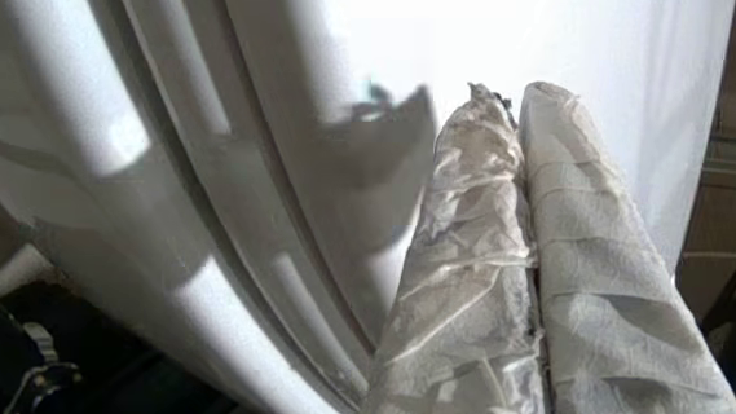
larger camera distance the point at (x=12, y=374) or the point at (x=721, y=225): the point at (x=721, y=225)
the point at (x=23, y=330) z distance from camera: 17.7 inches
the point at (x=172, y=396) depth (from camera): 16.6 inches
